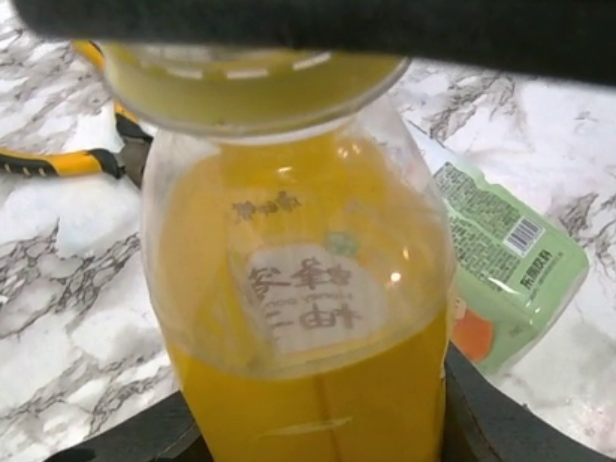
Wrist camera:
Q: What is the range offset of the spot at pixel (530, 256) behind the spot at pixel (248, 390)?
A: 222 millimeters
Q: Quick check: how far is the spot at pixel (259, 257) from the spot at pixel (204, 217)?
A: 9 millimeters
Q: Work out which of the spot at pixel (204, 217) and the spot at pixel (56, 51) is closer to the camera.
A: the spot at pixel (204, 217)
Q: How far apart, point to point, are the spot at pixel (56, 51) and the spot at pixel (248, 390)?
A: 425 millimeters
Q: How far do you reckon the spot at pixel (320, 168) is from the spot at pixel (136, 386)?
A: 304 millimeters
